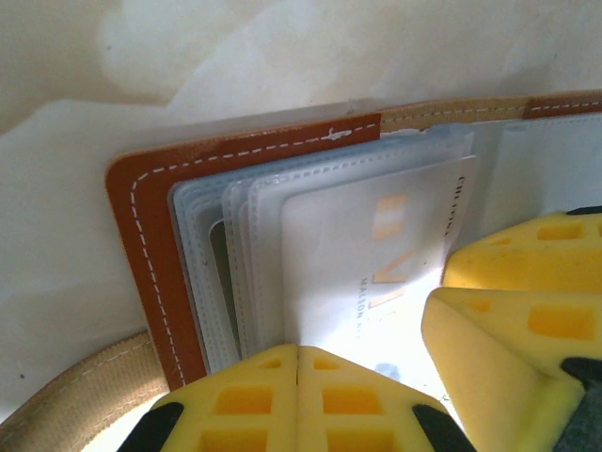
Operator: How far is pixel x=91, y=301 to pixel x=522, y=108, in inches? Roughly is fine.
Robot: 5 inches
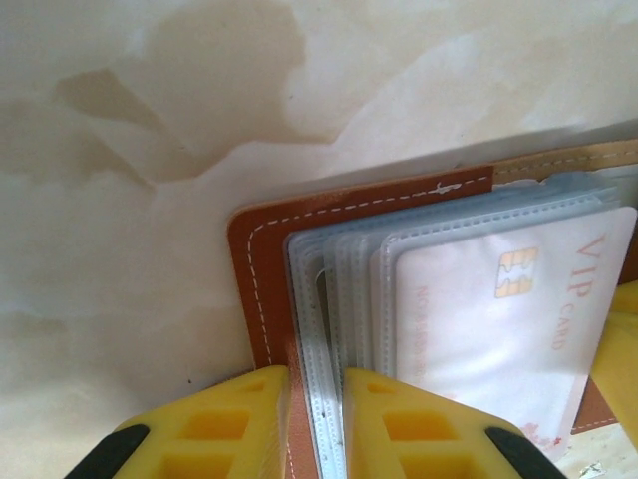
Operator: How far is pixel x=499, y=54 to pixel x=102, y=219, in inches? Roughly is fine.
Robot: 3 inches
